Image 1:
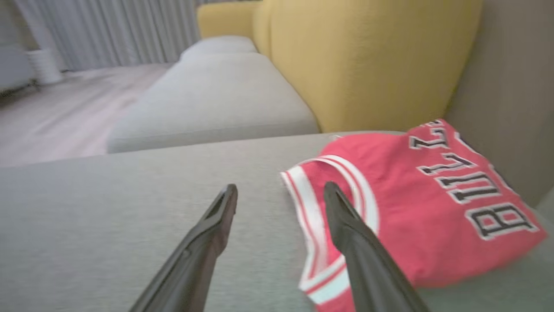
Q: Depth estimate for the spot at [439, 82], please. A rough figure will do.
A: 19in.
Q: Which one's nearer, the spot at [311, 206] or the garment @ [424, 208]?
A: The garment @ [424, 208].
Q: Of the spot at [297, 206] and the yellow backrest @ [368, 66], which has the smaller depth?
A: The spot at [297, 206].
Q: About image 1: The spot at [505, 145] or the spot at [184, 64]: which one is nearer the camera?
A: The spot at [505, 145].
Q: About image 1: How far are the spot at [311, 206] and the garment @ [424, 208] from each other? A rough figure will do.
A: 4in.
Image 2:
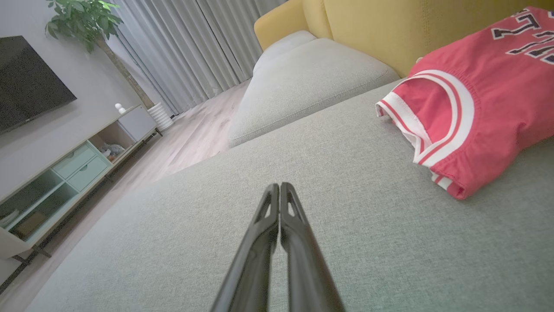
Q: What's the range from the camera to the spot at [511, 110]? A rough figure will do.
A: 7in.
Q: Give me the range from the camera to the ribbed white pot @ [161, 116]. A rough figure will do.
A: 124in.
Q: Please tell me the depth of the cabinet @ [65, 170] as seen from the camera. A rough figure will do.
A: 69in.
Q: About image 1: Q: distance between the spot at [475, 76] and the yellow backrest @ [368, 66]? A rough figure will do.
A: 11in.
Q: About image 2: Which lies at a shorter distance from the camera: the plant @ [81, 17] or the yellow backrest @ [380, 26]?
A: The yellow backrest.
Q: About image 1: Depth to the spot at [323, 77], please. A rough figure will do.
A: 23in.
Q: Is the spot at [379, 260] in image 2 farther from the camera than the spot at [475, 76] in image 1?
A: No.
